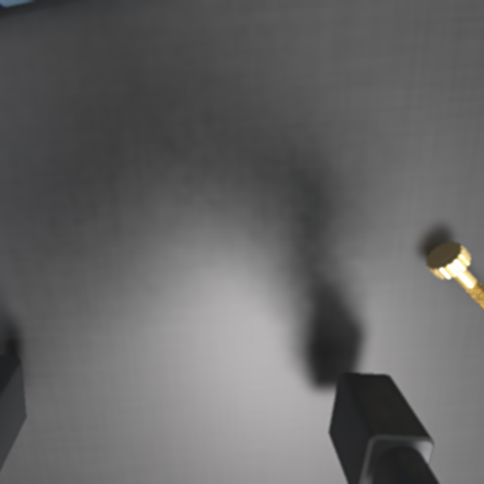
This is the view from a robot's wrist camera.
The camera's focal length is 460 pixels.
<question>How much should the hand move up or down, in its own frame, to line up with the bolt?</question>
<answer>2.9 centimetres up</answer>
<question>What's the distance between the gripper's fingertips and the spot at 250,256?</question>
<answer>3.2 centimetres</answer>
<question>What's the horizontal offset of the bolt from the tool tip in this view?</question>
<answer>5.1 centimetres to the right</answer>
